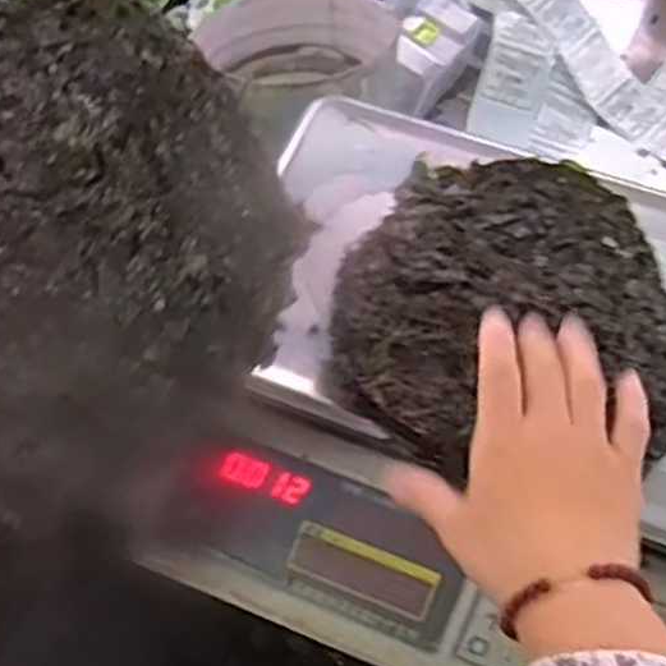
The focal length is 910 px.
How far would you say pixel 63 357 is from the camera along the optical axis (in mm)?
310

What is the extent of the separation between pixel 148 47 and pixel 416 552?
0.333 metres

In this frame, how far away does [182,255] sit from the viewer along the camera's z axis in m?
0.328

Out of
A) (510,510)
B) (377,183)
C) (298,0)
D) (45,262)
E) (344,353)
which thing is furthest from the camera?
(298,0)

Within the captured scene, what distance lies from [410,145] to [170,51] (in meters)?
0.300

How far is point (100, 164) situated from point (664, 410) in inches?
13.33

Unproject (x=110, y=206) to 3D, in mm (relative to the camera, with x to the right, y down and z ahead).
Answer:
(-81, -46, 324)

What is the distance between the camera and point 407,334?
513 millimetres

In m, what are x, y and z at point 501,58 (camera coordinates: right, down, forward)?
(0.176, -0.292, 1.029)

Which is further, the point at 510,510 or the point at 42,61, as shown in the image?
the point at 510,510

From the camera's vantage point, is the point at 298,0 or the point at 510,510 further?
the point at 298,0

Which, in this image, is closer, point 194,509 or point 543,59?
point 194,509

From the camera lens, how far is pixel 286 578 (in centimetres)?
54.3

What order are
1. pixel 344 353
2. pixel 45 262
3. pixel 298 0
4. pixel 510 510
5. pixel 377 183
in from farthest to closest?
pixel 298 0 → pixel 377 183 → pixel 344 353 → pixel 510 510 → pixel 45 262

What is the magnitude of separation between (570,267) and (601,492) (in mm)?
180

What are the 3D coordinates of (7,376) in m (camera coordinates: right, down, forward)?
(-0.112, 0.015, 0.300)

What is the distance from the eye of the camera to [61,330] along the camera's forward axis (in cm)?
31.2

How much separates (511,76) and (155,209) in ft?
2.571

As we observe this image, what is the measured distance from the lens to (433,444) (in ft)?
1.588

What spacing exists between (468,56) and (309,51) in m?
0.175

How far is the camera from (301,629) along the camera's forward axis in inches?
21.33

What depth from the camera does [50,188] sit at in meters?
0.321

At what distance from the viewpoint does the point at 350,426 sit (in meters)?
0.492
